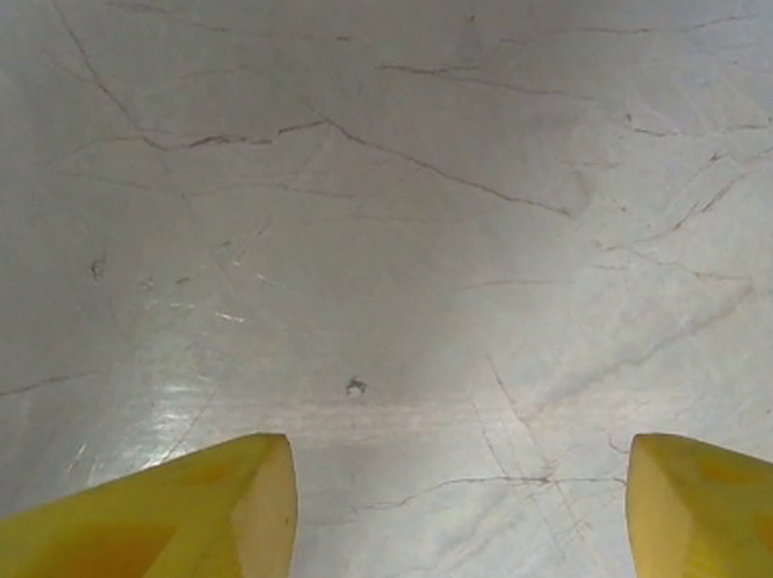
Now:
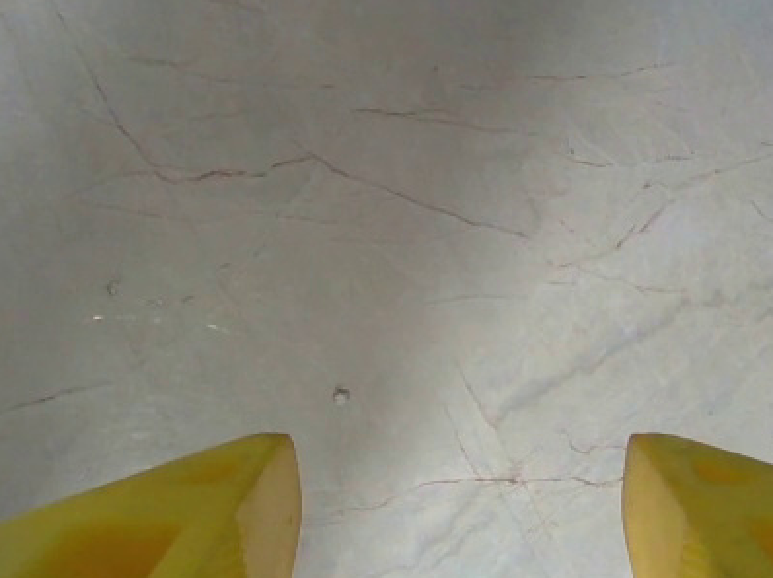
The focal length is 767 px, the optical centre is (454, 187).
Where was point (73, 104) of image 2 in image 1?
[44, 56]
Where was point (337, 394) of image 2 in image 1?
[352, 386]
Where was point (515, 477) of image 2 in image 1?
[547, 477]
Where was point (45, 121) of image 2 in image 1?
[13, 77]
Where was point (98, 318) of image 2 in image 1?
[82, 301]
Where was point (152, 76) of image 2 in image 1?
[137, 25]
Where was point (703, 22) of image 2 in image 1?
out of view
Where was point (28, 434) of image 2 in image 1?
[8, 426]
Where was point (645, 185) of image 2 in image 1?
[712, 158]
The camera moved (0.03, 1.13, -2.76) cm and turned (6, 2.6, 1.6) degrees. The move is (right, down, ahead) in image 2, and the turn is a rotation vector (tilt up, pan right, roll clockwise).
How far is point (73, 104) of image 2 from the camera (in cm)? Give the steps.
Match in image 1: (44, 56)
Lens distortion: small
Without the rotation = (44, 56) rotated by (-6, -2.6, -1.6) degrees = (1, 147)
Disparity in x = 1 - 73 = -72 px
Pixels from centre = 1 - 454 = -453 px
Depth = (focal length × move right - pixels from centre × move ahead) / disparity = (767 × 0.03 - (-453) × (-2.76)) / (-72) = (23.01 - 1250.28) / (-72) = -1227.27 / (-72) = 17.0 cm
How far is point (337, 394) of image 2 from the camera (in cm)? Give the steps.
Match in image 1: (352, 386)
Lens distortion: small
Without the rotation = (352, 386) rotated by (-6, -2.6, -1.6) degrees = (319, 480)
Disparity in y = 480 - 394 = 86 px
Pixels from centre = 480 - 187 = 293 px
Depth = (focal length × move down - pixels from centre × move ahead) / disparity = (767 × 1.13 - 293 × (-2.76)) / 86 = (866.71 - (-808.68)) / 86 = 1675.39 / 86 = 19.5 cm
